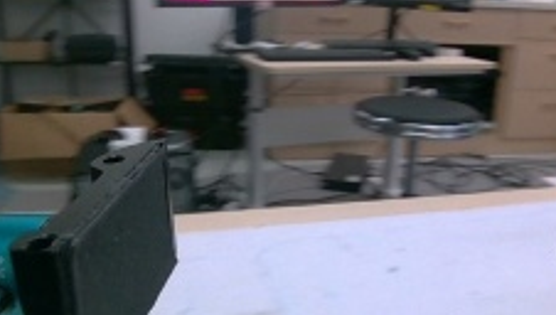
What is the distance between the camera and point x=222, y=239?
=> 1.4 ft
What is the distance between the camera and point x=35, y=104?
=> 8.8 ft
What is the distance between the camera and point x=210, y=11?
=> 10.4 ft
What is the distance between the camera and point x=242, y=131?
=> 9.4 ft
